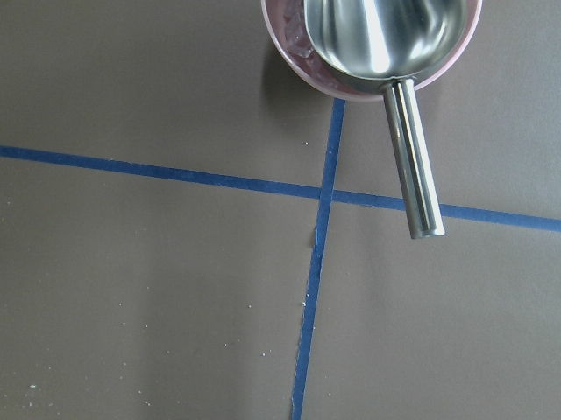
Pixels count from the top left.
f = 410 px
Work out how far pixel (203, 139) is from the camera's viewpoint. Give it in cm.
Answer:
about 34.8 cm
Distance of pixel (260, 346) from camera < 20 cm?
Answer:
no
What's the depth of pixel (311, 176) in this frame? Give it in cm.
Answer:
about 34.5 cm
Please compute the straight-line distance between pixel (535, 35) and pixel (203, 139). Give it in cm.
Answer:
about 29.3 cm
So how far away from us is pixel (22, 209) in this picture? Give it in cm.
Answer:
about 35.3 cm
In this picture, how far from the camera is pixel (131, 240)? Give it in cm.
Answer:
about 35.1 cm
